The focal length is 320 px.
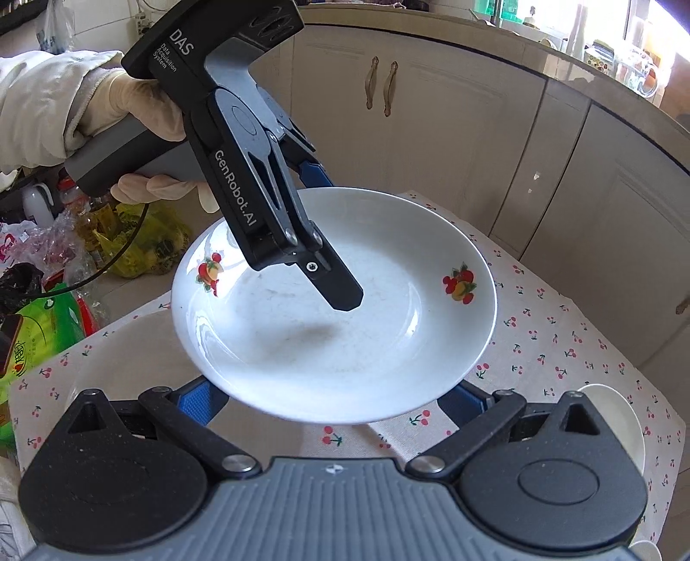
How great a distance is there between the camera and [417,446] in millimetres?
211

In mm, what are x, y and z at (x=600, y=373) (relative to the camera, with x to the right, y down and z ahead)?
(292, 85, 253)

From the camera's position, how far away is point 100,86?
125mm

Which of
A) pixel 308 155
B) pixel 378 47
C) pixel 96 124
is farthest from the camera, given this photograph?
pixel 378 47

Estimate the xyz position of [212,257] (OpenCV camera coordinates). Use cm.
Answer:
(-6.3, -2.0, 15.9)

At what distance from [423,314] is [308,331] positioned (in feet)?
0.19

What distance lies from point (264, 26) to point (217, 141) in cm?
7.7

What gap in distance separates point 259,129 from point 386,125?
0.67 meters

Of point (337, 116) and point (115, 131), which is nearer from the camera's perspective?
point (115, 131)

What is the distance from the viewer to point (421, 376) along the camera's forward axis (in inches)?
4.87

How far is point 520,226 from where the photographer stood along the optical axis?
1.816 ft

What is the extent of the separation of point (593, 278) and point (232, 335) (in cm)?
62.8

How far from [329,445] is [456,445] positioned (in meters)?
0.17

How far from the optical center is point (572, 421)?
68mm

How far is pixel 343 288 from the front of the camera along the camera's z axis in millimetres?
149

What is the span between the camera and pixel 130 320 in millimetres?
265

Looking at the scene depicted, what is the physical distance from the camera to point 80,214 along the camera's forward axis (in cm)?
87.6

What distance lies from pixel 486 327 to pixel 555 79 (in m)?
0.52

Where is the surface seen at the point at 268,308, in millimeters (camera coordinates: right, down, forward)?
(-33, 6, 159)

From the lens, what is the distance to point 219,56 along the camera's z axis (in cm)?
11.4

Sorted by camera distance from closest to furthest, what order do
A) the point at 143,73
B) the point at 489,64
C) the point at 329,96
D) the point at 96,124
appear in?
the point at 143,73 → the point at 96,124 → the point at 489,64 → the point at 329,96

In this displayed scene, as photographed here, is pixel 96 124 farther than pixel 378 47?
No

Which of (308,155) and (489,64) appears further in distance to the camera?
(489,64)
